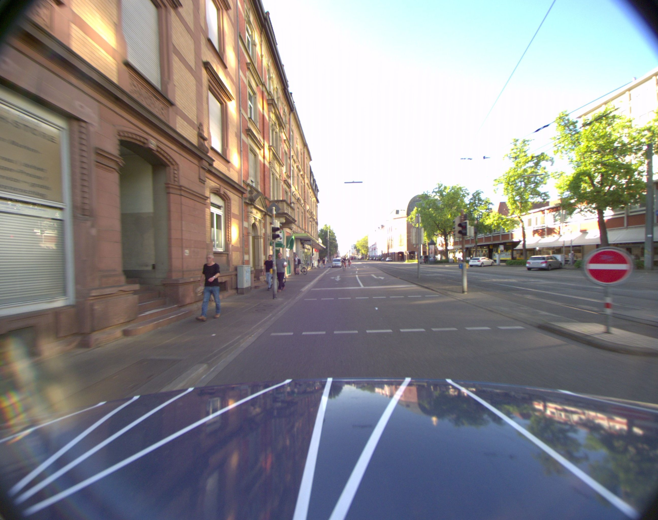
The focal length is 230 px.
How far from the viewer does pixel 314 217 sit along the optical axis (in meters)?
39.6

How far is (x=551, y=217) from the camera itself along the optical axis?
32.0 m

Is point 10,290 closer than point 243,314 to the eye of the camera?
Yes

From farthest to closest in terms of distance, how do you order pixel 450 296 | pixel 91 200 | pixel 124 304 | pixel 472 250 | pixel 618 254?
pixel 472 250 > pixel 618 254 > pixel 450 296 > pixel 124 304 > pixel 91 200

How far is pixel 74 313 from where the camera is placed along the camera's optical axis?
152 inches

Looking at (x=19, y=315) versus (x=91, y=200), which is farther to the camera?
(x=91, y=200)

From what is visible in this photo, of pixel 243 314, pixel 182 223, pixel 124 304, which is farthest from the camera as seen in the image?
pixel 243 314

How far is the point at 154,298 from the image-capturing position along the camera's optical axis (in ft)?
20.0

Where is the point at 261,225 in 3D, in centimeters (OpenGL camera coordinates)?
(-396, 212, -1326)

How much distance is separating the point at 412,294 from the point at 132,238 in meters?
10.2

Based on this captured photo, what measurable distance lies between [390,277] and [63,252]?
18.2 metres

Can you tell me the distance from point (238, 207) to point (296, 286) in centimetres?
566

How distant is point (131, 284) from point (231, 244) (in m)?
4.11

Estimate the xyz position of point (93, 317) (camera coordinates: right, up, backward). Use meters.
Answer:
(-4.09, -0.95, -4.00)

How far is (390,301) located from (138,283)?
318 inches

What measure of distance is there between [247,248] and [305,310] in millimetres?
5417

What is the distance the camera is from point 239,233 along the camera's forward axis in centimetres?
1063

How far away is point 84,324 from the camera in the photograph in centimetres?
390

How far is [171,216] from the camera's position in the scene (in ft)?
20.1

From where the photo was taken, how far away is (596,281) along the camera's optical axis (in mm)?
4020

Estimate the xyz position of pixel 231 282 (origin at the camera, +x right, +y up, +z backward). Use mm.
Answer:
(-4123, -829, -9617)

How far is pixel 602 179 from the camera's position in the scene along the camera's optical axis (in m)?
20.5

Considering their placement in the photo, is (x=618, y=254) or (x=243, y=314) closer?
(x=243, y=314)
